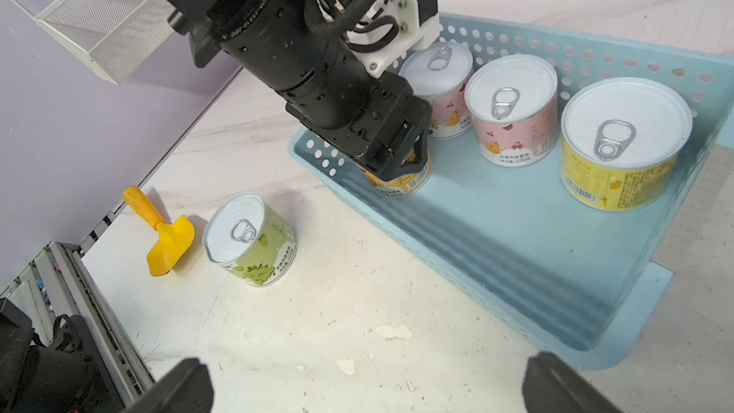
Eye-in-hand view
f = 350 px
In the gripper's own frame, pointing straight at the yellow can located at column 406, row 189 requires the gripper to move down.
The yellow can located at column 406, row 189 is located 26.1 cm from the end effector's fingertips.
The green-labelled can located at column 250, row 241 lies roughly 26.6 cm from the fingertips.
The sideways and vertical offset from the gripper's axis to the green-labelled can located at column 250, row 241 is 11.1 cm left and 11.7 cm down.
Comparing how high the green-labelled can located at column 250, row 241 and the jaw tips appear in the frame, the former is higher.
